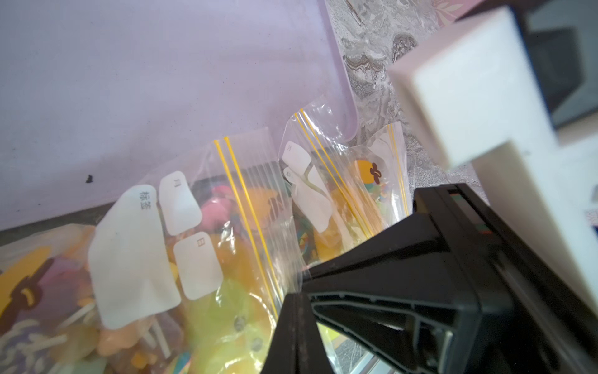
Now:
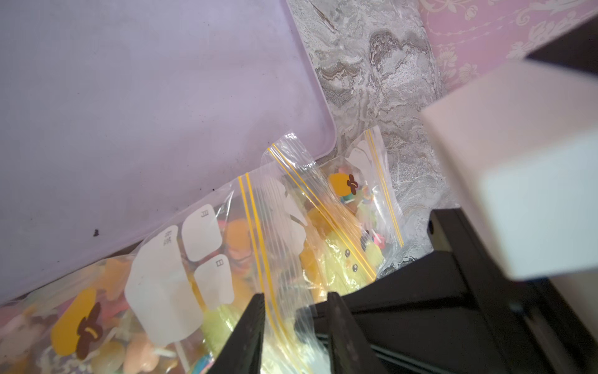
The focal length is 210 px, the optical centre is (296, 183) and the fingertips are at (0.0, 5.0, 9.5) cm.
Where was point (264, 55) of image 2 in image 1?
[292, 30]
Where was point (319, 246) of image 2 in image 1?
[340, 231]
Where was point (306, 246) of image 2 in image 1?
[328, 228]
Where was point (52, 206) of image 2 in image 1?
[41, 139]
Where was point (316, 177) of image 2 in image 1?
[342, 154]
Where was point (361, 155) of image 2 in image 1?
[384, 146]
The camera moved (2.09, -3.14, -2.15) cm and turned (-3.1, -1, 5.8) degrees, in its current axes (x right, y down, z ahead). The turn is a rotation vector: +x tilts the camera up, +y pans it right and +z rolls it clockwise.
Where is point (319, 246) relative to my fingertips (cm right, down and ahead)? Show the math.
In image 1: (340, 231)
Lens distortion: small
With the camera's turn undone = (340, 231) rotated by (3.1, 1, -5.8) degrees = (347, 215)
Shift in y = 215 − 246 = -31 px
Pixels from centre = 215 − 183 = 32 px
Depth = (focal length × move down − pixels from centre × move ahead) ÷ shift = (210 × (-3.14) − 32 × (-2.15)) ÷ (-31) = (-659.4 − (-68.8)) ÷ (-31) = -590.6 ÷ (-31) = 19.1 cm
Right of the camera ≈ 2.1 cm
Down from the camera ≈ 5.3 cm
From the fingertips = (right, down, depth) − fingertips = (2.1, 5.3, 19.1) − (0.0, 5.0, 9.5) = (2.1, 0.3, 9.6) cm
Between the fingers? no
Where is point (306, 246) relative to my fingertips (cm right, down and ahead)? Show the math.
In image 1: (328, 228)
Lens distortion: small
With the camera's turn undone = (328, 228) rotated by (3.1, 1, -5.8) degrees = (335, 213)
Shift in y = 213 − 246 = -33 px
Pixels from centre = 213 − 183 = 30 px
Depth = (focal length × move down − pixels from centre × move ahead) ÷ shift = (210 × (-3.14) − 30 × (-2.15)) ÷ (-33) = (-659.4 − (-64.5)) ÷ (-33) = -594.9 ÷ (-33) = 18.0 cm
Right of the camera ≈ 0.9 cm
Down from the camera ≈ 5.0 cm
From the fingertips = (right, down, depth) − fingertips = (0.9, 5.0, 18.0) − (0.0, 5.0, 9.5) = (0.9, 0.0, 8.5) cm
Between the fingers? no
